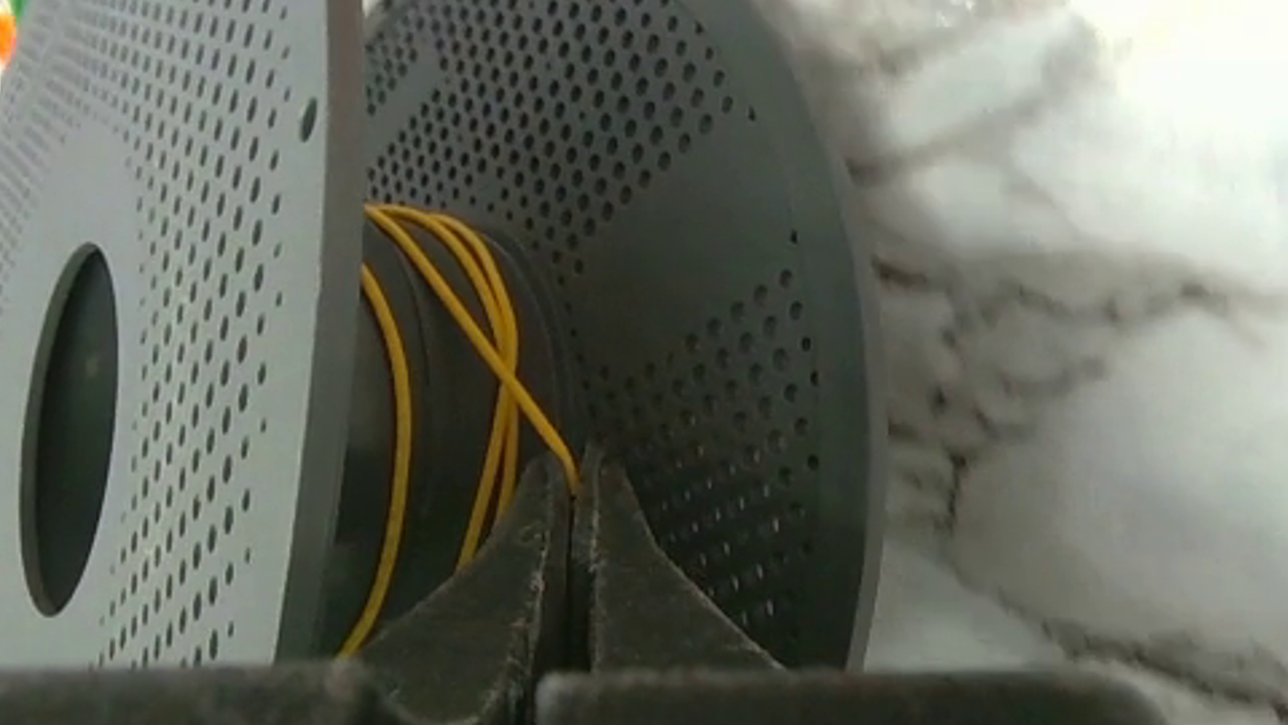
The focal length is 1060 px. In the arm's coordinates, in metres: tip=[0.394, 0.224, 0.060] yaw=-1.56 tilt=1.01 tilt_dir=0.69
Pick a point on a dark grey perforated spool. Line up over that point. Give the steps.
Dark grey perforated spool: pixel (583, 89)
Where the gripper would land: (586, 483)
Offset right in the image ≈ -0.023 m
Offset up in the image ≈ 0.057 m
Image right, in the arm's axes = (cos(yaw), sin(yaw)) = (cos(-1.56), sin(-1.56)) = (0.011, -1.000)
Image up, in the arm's axes = (-sin(yaw), cos(yaw)) = (1.000, 0.011)
Move = offset right × image right + offset up × image up = -0.023 × (0.011, -1.000) + 0.057 × (1.000, 0.011) = (0.057, 0.024) m
Target = tip + move = (0.394, 0.224) + (0.057, 0.024) = (0.451, 0.248) m
Distance to move = √(0.057² + 0.024²) = 0.062 m
Lined up before moving (within 0.02 m)? 0.062 ≥ 0.02, so no
